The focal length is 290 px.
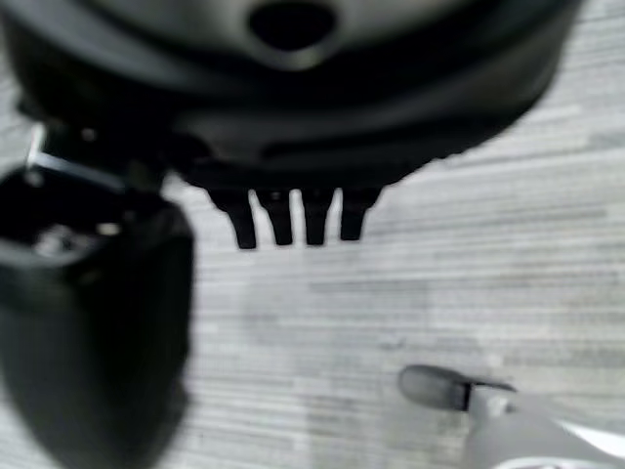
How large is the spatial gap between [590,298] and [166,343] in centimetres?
66.9

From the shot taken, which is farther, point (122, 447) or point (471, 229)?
point (471, 229)

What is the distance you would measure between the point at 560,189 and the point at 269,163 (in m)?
0.66

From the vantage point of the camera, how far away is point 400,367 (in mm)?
583

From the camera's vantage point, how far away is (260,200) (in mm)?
107

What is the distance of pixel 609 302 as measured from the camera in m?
0.49

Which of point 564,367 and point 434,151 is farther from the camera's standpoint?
point 564,367

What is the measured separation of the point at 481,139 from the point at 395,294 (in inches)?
22.42

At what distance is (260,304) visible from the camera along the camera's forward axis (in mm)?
700

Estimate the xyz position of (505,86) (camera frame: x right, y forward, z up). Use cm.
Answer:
(3.4, 5.1, 2.8)

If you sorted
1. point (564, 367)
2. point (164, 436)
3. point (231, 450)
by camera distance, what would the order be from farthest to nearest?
point (231, 450) → point (564, 367) → point (164, 436)

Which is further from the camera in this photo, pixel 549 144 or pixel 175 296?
pixel 549 144

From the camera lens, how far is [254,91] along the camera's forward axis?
4.8 cm

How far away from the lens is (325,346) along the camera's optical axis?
63.7cm

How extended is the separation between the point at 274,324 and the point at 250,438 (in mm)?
264

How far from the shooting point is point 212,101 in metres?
0.05

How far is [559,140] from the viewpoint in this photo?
0.54 m

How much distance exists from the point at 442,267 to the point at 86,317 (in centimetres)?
58.9

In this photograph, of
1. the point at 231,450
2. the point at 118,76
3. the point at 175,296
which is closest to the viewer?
the point at 118,76

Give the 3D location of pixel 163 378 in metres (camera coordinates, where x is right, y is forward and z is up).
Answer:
(-0.057, 0.114, -0.051)

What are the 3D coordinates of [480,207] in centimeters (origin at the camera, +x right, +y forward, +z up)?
(32.7, 56.6, 7.3)

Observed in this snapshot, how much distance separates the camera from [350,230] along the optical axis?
155mm
